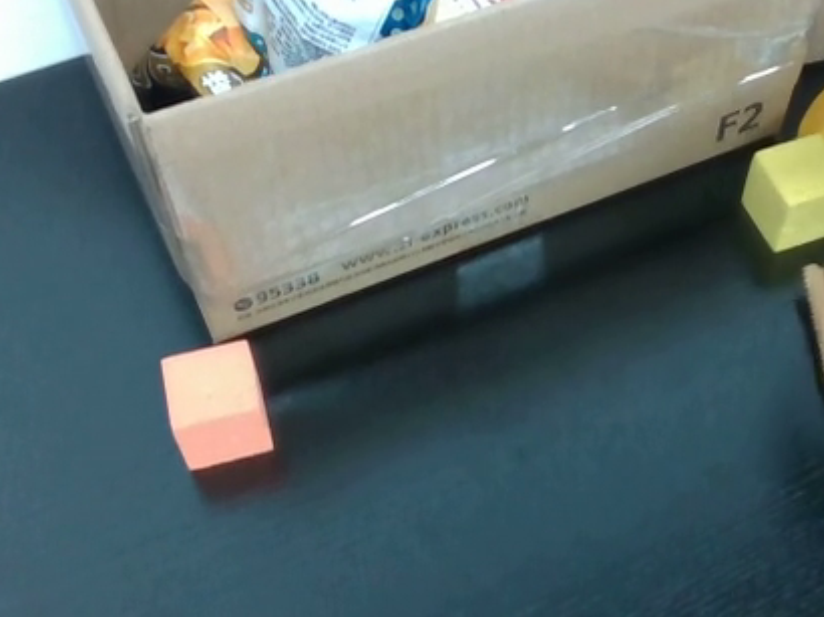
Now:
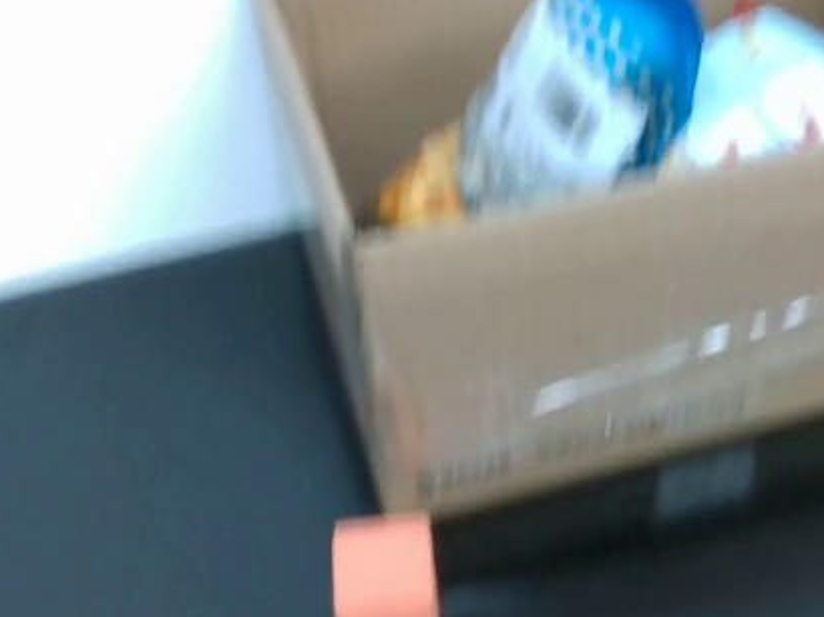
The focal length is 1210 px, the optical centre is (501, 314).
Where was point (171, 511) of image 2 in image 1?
[7, 348]
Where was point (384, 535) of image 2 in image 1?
[210, 364]
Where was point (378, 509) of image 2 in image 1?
[202, 326]
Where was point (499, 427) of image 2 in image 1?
[304, 253]
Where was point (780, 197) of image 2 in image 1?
[537, 32]
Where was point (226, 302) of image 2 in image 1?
[30, 136]
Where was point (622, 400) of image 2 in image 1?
[414, 218]
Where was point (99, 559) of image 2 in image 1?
out of view
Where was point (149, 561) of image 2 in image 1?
out of view
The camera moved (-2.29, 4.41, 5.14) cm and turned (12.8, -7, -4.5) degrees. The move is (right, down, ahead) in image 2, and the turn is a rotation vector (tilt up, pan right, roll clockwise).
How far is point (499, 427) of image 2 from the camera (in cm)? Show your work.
Same point in image 1: (304, 253)
Lens distortion: small
Without the rotation = (304, 253) rotated by (-12.8, 7, 4.5) degrees = (447, 515)
Disparity in y = 515 − 427 = 88 px
Pixels from centre = 515 − 314 = 201 px
Depth = (focal length × move down − pixels from centre × move ahead) ÷ disparity = (1210 × 4.41 − 201 × 5.14) ÷ 88 = (5336.1 − 1033.14) ÷ 88 = 4302.96 ÷ 88 = 48.9 cm
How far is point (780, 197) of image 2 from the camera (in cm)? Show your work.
Same point in image 1: (537, 32)
Lens distortion: small
Without the rotation = (537, 32) rotated by (-12.8, 7, 4.5) degrees = (695, 315)
Disparity in y = 315 − 197 = 118 px
Pixels from centre = 315 − 314 = 1 px
Depth = (focal length × move down − pixels from centre × move ahead) ÷ disparity = (1210 × 4.41 − 1 × 5.14) ÷ 118 = (5336.1 − 5.14) ÷ 118 = 5330.96 ÷ 118 = 45.2 cm
